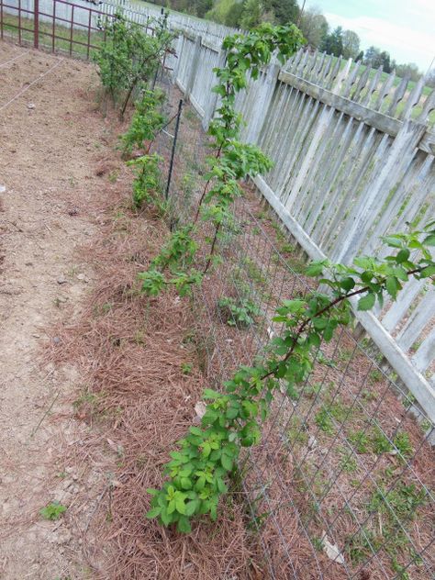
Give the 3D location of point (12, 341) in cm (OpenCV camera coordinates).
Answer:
(-137, 35, 271)

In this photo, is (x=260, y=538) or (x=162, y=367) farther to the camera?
(x=162, y=367)

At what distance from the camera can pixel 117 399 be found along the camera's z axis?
2494mm

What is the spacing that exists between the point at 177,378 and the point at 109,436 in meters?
0.58

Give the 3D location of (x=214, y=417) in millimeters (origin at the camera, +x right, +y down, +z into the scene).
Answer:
(-14, 545, 1733)

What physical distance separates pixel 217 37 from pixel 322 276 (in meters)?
7.18

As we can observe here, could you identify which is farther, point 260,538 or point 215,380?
point 215,380

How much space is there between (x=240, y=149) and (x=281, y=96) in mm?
3249

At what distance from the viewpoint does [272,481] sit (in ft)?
7.18

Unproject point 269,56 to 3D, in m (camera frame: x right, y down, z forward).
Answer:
(0.41, -1.84, 3.18)

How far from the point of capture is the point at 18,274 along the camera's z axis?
328 cm

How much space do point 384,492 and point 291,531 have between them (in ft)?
2.41

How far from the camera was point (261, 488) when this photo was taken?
2062 millimetres

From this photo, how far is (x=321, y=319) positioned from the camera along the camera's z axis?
1.50 m

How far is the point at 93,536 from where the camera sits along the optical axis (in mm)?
1876

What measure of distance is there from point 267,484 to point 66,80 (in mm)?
9464

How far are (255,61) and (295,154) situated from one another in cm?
191

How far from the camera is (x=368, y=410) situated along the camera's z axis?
2.89 m

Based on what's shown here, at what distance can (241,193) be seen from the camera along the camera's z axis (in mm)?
2902

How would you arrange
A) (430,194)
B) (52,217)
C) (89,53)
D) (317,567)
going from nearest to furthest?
1. (317,567)
2. (430,194)
3. (52,217)
4. (89,53)

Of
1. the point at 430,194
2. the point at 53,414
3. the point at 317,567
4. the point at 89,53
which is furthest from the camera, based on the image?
the point at 89,53

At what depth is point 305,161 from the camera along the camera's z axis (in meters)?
4.65

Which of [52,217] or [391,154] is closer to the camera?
[391,154]
